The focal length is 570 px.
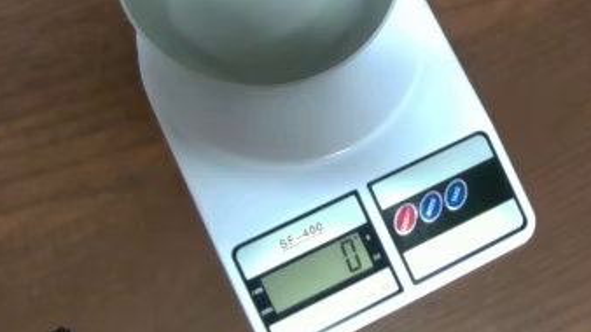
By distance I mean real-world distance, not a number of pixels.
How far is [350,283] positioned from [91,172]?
147 mm

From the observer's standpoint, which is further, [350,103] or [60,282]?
[60,282]

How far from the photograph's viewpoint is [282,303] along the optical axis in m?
0.275

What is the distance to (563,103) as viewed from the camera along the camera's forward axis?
1.013 ft

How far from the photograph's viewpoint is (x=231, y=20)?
11.05 inches

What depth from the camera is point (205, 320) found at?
29.2 cm

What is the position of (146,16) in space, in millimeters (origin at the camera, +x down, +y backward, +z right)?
(-63, -249, -62)

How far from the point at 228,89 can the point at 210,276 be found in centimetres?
9.6

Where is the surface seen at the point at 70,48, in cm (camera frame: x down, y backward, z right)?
(-6.4, -32.5, -12.1)

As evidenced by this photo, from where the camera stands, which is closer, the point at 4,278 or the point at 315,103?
the point at 315,103

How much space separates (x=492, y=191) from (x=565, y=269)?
0.062 metres

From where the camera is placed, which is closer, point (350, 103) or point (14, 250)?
point (350, 103)

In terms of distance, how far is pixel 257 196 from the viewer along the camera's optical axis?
0.280m

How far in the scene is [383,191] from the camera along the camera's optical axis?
0.281 meters

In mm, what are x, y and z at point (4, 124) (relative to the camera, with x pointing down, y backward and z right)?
(-21, -317, -152)

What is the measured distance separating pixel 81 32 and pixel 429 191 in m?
0.208

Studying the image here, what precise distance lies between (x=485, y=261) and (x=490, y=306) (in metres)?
0.028

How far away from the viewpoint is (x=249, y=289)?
275 millimetres

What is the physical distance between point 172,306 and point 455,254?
0.145 meters

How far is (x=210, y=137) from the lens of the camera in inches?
10.73

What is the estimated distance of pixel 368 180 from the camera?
28.1cm
